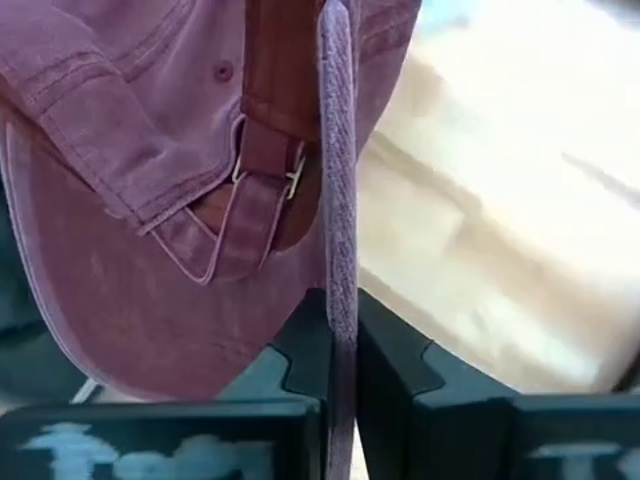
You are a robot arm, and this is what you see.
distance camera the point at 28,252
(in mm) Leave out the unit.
162

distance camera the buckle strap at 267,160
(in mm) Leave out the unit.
142

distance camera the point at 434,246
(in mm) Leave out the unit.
350

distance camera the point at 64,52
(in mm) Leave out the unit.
152

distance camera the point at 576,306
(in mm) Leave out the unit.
327

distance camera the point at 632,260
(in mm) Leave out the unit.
328

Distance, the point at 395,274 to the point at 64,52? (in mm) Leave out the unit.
267

